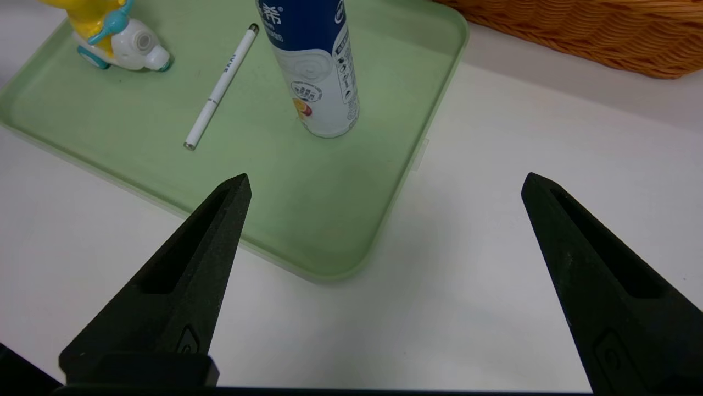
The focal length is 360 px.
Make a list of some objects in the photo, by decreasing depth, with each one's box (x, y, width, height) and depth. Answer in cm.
1. white pen: [183, 24, 76, 127]; 31.5 cm
2. yellow and white toy: [40, 0, 131, 72]; 29.9 cm
3. green tray: [0, 0, 468, 280]; 28.1 cm
4. brown wicker basket: [436, 0, 267, 79]; 25.3 cm
5. blue and white can: [256, 0, 103, 138]; 19.5 cm

